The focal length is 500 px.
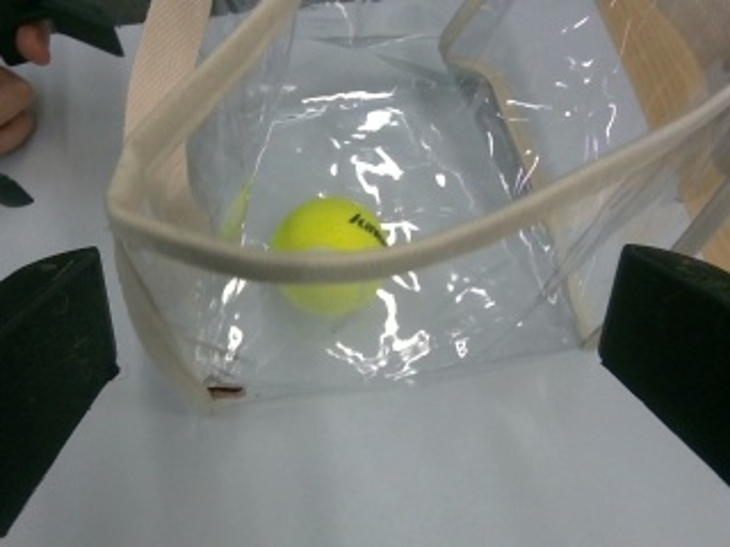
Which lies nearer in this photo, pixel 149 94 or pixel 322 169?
pixel 149 94

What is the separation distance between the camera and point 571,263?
0.340 metres

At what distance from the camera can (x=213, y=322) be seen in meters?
0.306

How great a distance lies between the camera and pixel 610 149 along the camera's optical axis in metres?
0.371

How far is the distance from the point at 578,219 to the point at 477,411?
15.0cm

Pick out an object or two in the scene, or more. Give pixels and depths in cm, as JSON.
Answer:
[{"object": "ball", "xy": [322, 226], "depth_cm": 26.1}]

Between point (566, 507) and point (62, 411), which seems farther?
point (566, 507)

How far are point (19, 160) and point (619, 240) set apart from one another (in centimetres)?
41.2

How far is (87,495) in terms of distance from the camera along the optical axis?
0.267 metres

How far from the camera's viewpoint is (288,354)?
0.304m

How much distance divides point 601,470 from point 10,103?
1.366ft

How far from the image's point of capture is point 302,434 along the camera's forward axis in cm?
29.0

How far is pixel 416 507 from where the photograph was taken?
286 millimetres

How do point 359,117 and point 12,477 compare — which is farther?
point 359,117

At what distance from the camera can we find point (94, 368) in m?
0.076

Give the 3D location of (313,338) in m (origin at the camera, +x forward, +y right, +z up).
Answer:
(0.309, -0.033, -0.041)

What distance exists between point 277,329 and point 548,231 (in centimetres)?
19.4

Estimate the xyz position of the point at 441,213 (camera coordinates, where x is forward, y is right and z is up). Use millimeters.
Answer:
(346, 51, 41)
